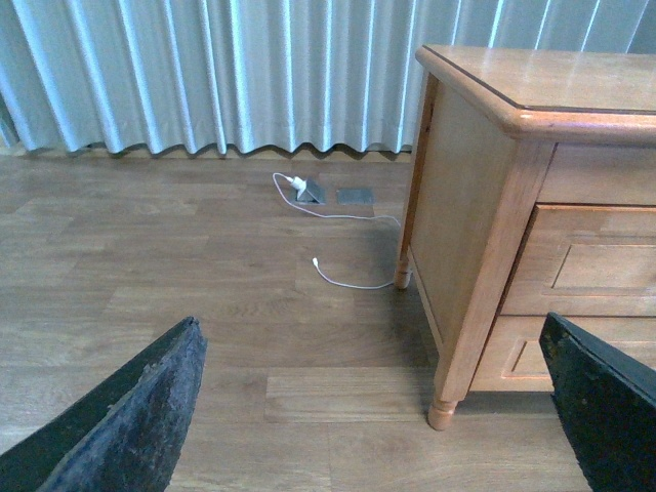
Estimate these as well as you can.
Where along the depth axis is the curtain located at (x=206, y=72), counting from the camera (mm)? 1428mm
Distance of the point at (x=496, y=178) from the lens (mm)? 409mm
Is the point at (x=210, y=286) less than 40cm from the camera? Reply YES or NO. NO
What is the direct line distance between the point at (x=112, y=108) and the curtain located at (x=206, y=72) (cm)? 38.7cm
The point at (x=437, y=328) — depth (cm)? 66.3cm
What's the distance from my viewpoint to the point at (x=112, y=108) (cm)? 149.3cm
